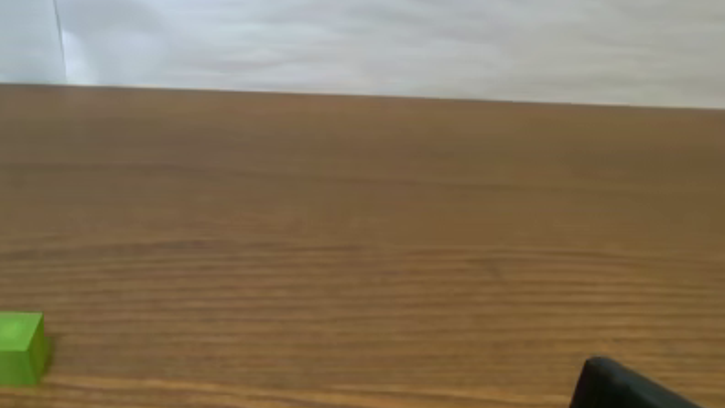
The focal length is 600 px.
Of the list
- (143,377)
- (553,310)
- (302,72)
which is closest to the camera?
(143,377)

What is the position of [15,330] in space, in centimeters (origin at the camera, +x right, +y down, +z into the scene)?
(-17.6, 6.5, 28.3)

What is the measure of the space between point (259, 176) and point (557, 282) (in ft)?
0.760

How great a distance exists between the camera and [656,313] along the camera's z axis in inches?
15.49

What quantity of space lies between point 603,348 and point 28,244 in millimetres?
364

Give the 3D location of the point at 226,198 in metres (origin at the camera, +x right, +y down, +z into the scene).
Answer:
(-0.105, -0.004, 0.449)

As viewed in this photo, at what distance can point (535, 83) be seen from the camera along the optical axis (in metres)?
0.651

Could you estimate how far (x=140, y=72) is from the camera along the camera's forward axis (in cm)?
59.9

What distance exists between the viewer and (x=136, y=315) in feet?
1.103

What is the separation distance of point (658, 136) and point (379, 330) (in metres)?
0.402

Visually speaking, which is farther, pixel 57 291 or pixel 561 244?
pixel 561 244

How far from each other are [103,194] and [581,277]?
34.4 cm

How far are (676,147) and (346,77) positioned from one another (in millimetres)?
316

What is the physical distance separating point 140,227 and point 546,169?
0.341 meters

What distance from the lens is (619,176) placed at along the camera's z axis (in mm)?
541

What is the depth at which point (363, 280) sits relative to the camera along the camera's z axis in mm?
387

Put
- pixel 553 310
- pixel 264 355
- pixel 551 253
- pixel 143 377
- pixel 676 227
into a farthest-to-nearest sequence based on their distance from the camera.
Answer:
pixel 676 227 > pixel 551 253 > pixel 553 310 > pixel 264 355 > pixel 143 377

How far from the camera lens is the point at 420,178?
1.658ft

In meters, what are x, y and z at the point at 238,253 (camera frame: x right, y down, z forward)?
(-0.084, 0.033, 0.395)

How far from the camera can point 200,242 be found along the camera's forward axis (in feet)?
1.313

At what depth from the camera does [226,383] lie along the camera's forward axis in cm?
30.3

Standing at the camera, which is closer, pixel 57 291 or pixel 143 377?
pixel 143 377

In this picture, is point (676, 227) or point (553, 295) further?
point (676, 227)
